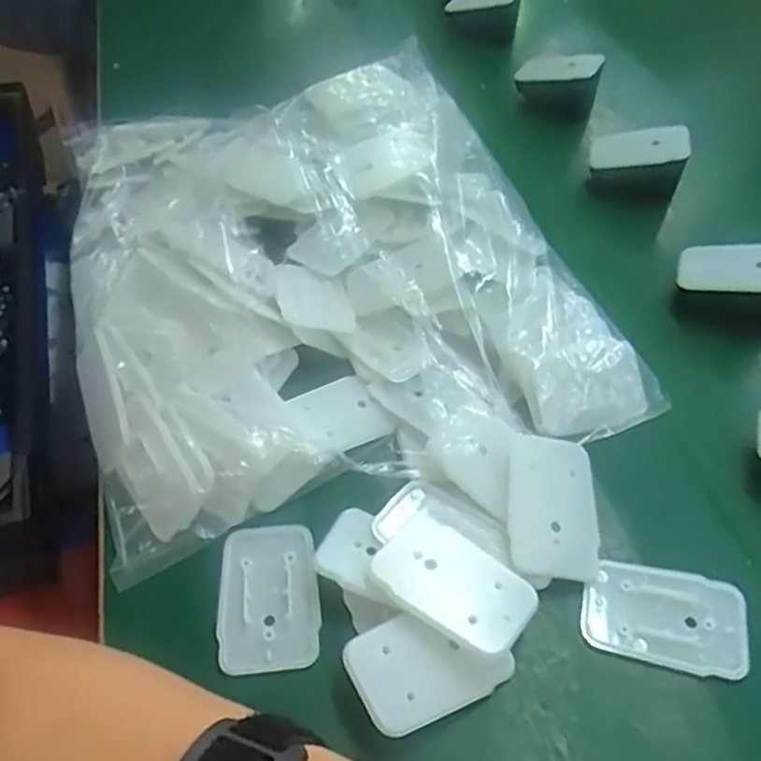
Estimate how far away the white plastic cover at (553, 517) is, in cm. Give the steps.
Endpoints: (556, 439), (551, 576)
Real span ≈ 6.5 cm
Span in the image = √((556 - 551)² + (576 - 439)²) = 137 px
Focal length ≈ 730 px
Depth = focal length × real span / span in the image = 730 × 6.5 / 137 = 34.6 cm
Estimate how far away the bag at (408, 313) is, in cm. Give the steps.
Endpoints: (102, 481), (658, 381)
Real span ≈ 34.6 cm
Span in the image = √((658 - 102)² + (481 - 381)²) = 565 px
Depth = focal length × real span / span in the image = 730 × 34.6 / 565 = 44.7 cm
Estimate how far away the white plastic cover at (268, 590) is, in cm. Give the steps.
Endpoints: (268, 527), (268, 672)
Real span ≈ 6.6 cm
Span in the image = 672 - 527 = 145 px
Depth = focal length × real span / span in the image = 730 × 6.6 / 145 = 33.2 cm
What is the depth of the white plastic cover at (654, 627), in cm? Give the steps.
Endpoints: (582, 604), (748, 634)
Real span ≈ 7.5 cm
Span in the image = √((748 - 582)² + (634 - 604)²) = 169 px
Depth = focal length × real span / span in the image = 730 × 7.5 / 169 = 32.4 cm
